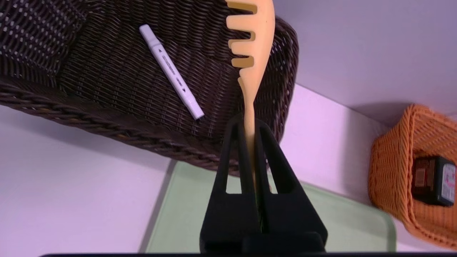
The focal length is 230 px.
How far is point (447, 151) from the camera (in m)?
0.421
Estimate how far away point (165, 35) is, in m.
0.332
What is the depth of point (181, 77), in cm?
33.1
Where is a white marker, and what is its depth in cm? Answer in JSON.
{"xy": [171, 71], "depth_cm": 30.7}
